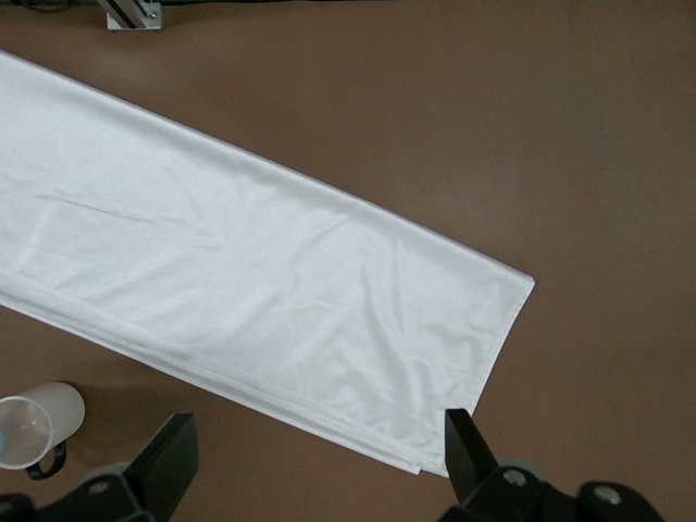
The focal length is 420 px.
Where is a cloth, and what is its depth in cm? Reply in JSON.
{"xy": [156, 239], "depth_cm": 63.3}
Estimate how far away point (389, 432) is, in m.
0.645
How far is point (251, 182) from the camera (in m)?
0.638
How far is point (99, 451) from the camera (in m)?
0.627
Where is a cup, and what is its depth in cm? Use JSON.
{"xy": [39, 418], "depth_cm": 59.6}
